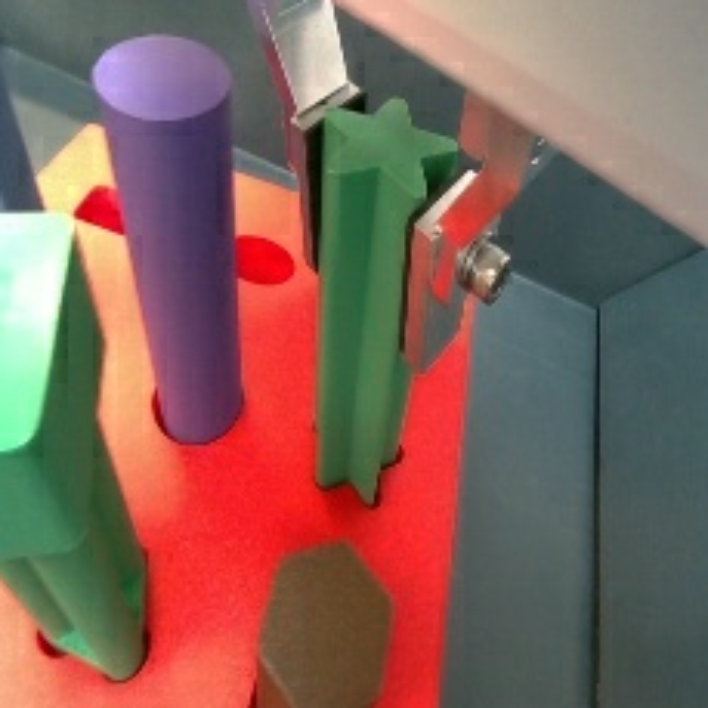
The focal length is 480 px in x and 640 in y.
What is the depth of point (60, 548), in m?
0.081
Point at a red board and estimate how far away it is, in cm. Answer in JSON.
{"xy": [214, 520], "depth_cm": 17.0}
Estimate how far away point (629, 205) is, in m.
0.305
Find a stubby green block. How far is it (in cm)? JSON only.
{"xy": [47, 508], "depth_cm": 7.4}
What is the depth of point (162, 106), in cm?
11.3
